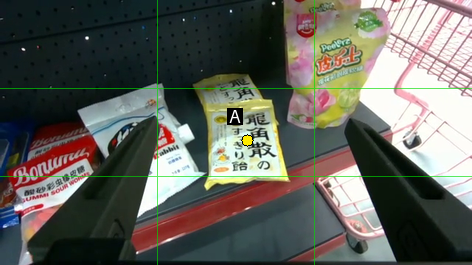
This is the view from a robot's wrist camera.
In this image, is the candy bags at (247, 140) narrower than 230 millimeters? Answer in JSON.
{"value": true}
